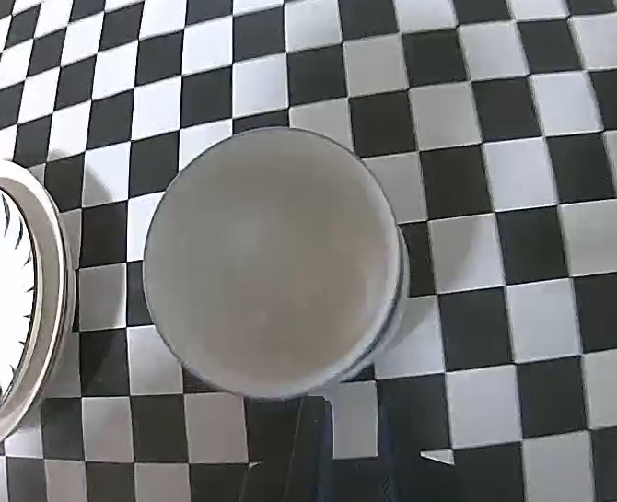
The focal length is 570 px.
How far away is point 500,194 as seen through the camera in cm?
29.2

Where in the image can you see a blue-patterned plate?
[3, 309]

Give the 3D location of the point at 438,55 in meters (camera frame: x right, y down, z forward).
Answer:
(0.076, -0.117, 0.319)

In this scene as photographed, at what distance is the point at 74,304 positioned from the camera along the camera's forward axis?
0.342 metres

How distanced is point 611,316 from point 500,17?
19.0 cm

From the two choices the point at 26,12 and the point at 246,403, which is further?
the point at 26,12

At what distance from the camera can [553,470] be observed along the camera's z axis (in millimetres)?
253

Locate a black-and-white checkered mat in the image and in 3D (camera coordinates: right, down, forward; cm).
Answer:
(537, 105), at (12.9, -8.4, 29.7)

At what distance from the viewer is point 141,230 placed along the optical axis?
13.42 inches

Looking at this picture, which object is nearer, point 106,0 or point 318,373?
point 318,373

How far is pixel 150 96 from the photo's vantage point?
362mm

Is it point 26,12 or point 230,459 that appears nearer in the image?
point 230,459

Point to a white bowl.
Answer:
(273,260)

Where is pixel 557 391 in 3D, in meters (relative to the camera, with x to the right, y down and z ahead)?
(0.126, 0.072, 0.263)

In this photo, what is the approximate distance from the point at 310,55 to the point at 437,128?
0.093 metres

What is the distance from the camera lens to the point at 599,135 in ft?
0.932

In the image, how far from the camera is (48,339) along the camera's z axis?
0.300 metres

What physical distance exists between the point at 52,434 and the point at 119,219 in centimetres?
14.6

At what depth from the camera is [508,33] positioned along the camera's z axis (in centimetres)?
31.0

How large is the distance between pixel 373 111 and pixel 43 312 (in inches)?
8.80
